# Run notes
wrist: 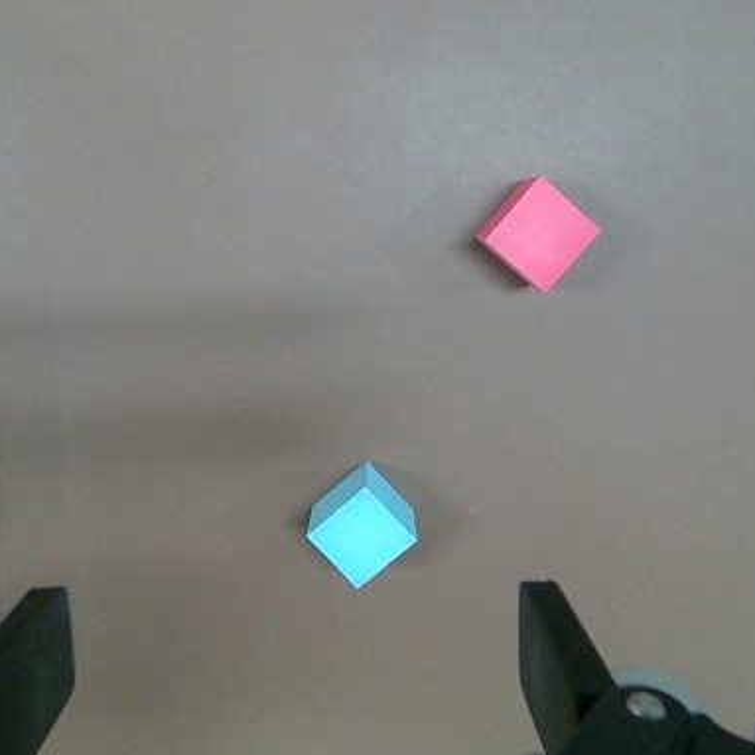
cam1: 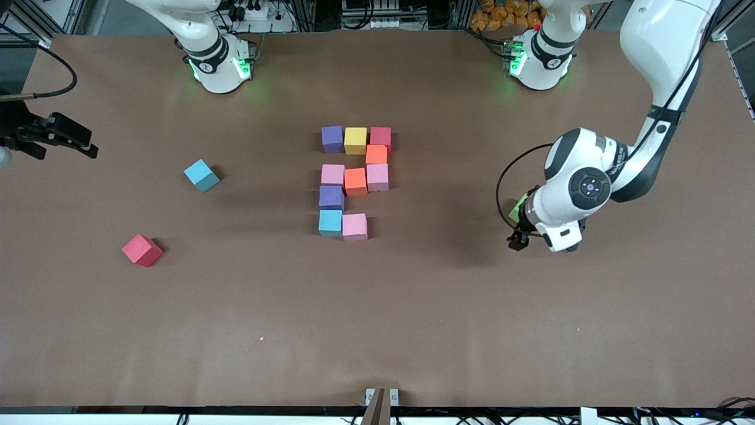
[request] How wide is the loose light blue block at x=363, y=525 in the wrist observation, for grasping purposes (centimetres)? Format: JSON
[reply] {"answer_cm": 7.4}
